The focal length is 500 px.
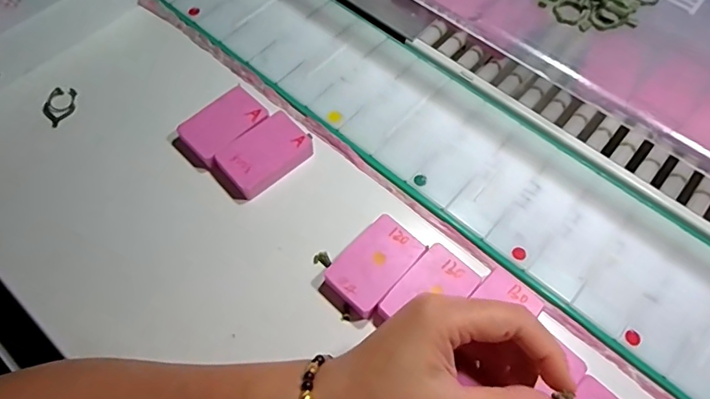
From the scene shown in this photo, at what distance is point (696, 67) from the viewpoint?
0.41 meters

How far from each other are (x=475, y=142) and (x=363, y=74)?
0.395 feet

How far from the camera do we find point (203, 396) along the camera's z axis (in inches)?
10.50

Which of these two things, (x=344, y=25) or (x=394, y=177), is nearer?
(x=394, y=177)

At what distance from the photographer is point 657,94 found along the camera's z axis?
1.400ft

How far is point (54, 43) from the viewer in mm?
461

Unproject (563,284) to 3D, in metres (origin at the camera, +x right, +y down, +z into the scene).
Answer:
(0.154, 0.062, 0.366)

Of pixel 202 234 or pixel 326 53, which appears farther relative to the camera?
pixel 202 234

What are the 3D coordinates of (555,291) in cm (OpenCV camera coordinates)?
(14.7, 6.7, 36.5)

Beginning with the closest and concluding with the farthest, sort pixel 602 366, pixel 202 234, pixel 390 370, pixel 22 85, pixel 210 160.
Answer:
pixel 390 370 < pixel 602 366 < pixel 210 160 < pixel 22 85 < pixel 202 234

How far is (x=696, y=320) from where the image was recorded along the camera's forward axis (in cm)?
35.4

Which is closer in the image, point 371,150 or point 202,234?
point 371,150

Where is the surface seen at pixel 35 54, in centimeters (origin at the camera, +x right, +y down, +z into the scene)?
(-29.2, -13.3, 45.3)

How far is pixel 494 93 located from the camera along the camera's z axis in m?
0.45

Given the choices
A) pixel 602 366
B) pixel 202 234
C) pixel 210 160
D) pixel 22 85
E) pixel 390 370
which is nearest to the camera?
pixel 390 370

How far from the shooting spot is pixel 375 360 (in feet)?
0.81

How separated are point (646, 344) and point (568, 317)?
5.3cm

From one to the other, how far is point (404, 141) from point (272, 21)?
18.5 centimetres

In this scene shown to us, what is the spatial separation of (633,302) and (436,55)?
27.3 centimetres

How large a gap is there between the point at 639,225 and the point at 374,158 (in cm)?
21.6

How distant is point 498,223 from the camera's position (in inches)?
15.32

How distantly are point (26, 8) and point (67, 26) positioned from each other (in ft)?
0.11

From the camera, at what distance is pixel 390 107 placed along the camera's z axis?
1.438 feet
